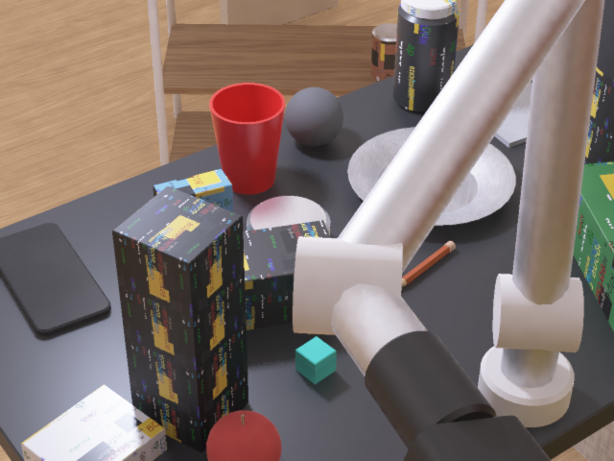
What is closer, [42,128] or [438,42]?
[438,42]

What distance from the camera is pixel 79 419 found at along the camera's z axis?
1040 mm

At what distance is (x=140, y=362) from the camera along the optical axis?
3.359 feet

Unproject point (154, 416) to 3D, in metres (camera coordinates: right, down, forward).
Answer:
(-0.130, 0.159, 1.056)

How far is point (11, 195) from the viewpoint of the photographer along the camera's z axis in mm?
2735

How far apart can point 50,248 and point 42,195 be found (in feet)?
5.009

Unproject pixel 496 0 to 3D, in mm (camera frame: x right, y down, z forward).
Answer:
(533, -646, 3463)

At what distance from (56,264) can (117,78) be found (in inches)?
77.02

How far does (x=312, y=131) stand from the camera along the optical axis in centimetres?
136.7

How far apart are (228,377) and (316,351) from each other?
101 millimetres

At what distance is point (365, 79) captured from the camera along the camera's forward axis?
8.681 feet

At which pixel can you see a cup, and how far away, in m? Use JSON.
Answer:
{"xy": [247, 140], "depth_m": 1.280}

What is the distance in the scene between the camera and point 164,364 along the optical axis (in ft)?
3.299

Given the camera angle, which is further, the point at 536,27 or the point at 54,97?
the point at 54,97

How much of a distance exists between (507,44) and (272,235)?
1.288 feet

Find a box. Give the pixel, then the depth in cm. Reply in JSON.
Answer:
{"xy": [183, 312], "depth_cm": 95.2}

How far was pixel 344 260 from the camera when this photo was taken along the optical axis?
30.55 inches

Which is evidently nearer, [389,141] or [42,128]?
[389,141]

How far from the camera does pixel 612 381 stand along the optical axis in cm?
111.7
